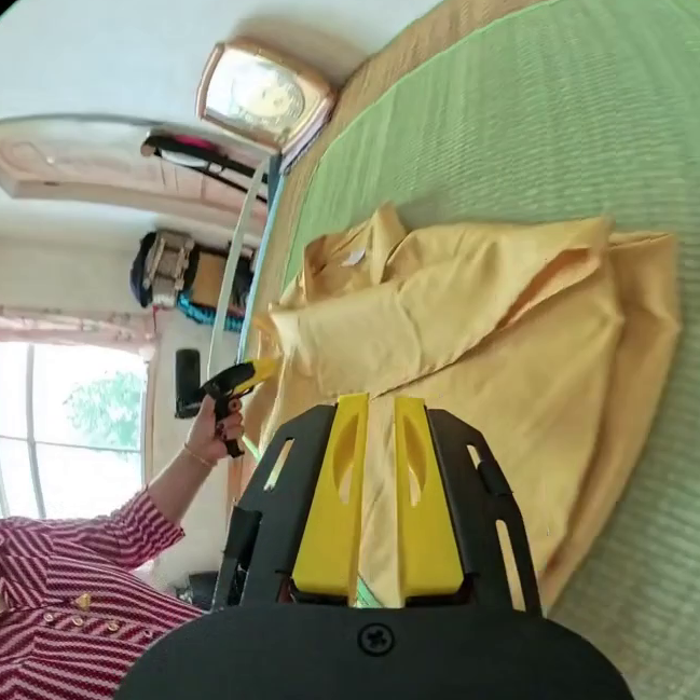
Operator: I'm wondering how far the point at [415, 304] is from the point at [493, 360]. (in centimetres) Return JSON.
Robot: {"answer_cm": 9.7}
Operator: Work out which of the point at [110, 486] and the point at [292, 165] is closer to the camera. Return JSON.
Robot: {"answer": "point at [292, 165]"}
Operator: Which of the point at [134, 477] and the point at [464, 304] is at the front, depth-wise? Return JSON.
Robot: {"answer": "point at [464, 304]"}
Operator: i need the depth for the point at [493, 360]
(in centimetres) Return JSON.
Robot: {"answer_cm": 20.0}
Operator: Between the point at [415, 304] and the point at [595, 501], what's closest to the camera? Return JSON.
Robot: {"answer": "point at [595, 501]"}
